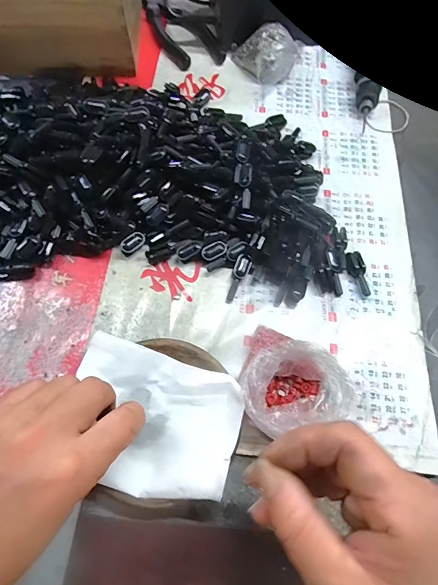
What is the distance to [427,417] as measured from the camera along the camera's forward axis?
274 mm

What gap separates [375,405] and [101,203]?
283 mm

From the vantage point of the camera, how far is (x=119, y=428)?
0.197 metres

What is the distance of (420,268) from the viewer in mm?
335

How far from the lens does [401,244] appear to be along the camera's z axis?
1.125ft

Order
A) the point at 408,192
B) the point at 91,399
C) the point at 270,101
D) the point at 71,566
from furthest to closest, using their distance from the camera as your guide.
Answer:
1. the point at 270,101
2. the point at 408,192
3. the point at 71,566
4. the point at 91,399

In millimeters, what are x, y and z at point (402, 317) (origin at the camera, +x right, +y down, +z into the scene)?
(158, 21, 311)

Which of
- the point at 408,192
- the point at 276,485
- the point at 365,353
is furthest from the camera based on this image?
the point at 408,192

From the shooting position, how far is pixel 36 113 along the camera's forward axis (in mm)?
341

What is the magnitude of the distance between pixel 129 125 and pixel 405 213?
28.0cm

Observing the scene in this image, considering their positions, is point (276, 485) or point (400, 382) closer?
point (276, 485)

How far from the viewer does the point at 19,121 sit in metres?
0.337

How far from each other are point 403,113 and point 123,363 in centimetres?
40.9

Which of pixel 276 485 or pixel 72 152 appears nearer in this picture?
pixel 276 485

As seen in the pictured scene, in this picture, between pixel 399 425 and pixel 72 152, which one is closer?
pixel 399 425

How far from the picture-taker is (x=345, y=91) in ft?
1.409

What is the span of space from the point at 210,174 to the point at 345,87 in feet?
0.745

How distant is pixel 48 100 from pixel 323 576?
1.421 ft

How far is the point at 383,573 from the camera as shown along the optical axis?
0.138 meters

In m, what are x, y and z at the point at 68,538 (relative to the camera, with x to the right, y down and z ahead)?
(-0.098, 0.160, 0.236)

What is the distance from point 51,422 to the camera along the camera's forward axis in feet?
0.599

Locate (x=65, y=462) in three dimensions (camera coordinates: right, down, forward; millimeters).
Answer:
(-71, 79, 169)

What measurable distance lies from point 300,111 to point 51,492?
1.383 feet
